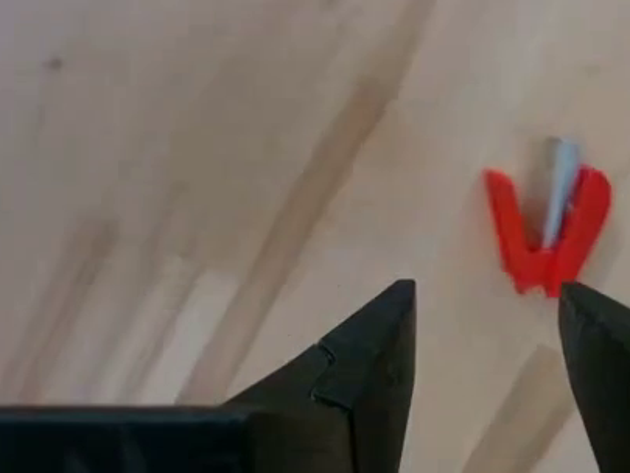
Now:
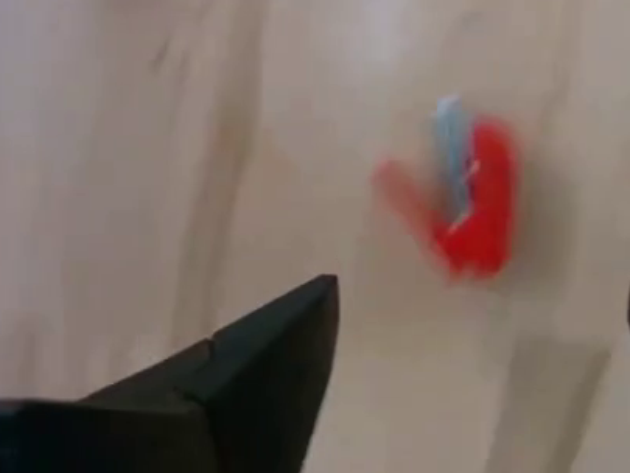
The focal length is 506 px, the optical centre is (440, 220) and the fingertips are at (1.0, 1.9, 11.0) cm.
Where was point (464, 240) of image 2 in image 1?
[547, 266]
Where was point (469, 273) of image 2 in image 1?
[536, 292]
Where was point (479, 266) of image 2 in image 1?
[546, 290]
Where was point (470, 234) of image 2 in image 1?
[553, 262]
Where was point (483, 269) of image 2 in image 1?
[547, 293]
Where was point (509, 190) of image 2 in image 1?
[595, 237]
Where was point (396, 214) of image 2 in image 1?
[490, 221]
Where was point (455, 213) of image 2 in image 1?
[539, 238]
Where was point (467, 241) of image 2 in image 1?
[548, 268]
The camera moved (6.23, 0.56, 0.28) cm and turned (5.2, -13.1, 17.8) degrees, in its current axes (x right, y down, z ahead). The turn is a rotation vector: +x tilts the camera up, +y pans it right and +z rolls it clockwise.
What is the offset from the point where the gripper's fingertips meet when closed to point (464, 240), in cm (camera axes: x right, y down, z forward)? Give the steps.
Match in image 1: (547, 266)
Lens distortion: small
Corrected for the turn = (547, 266) rotated by (-5.2, 13.1, -17.8) degrees = (694, 261)
Parallax in x = 694 - 464 = 230 px
Pixels from centre = 694 - 440 = 254 px
Depth = (focal length * move right - pixels from centre * move ahead) / parallax = (506 * 6.23 - 254 * 0.28) / 230 = (3152.38 - 71.12) / 230 = 3081.26 / 230 = 13.4 cm
Right of the camera = (x - centre x) * depth / focal length = (464 - 440) * 13.4 / 506 = 0.6 cm
Down from the camera = (y - centre y) * depth / focal length = (240 - 220) * 13.4 / 506 = 0.5 cm
From the fingertips = (right, down, depth) - fingertips = (0.6, 0.5, 13.4) - (1.0, 1.9, 11.0) = (-0.4, -1.4, 2.4) cm
Between the fingers? no
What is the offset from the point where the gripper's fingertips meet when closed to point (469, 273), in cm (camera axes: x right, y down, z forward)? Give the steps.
Match in image 1: (536, 292)
Lens distortion: small
Corrected for the turn = (536, 292) rotated by (-5.2, 13.1, -17.8) degrees = (692, 291)
Parallax in x = 692 - 469 = 223 px
Pixels from centre = 692 - 440 = 252 px
Depth = (focal length * move right - pixels from centre * move ahead) / parallax = (506 * 6.23 - 252 * 0.28) / 223 = (3152.38 - 70.56) / 223 = 3081.82 / 223 = 13.8 cm
Right of the camera = (x - centre x) * depth / focal length = (469 - 440) * 13.8 / 506 = 0.8 cm
Down from the camera = (y - centre y) * depth / focal length = (273 - 220) * 13.8 / 506 = 1.4 cm
From the fingertips = (right, down, depth) - fingertips = (0.8, 1.4, 13.8) - (1.0, 1.9, 11.0) = (-0.2, -0.5, 2.8) cm
Between the fingers? no
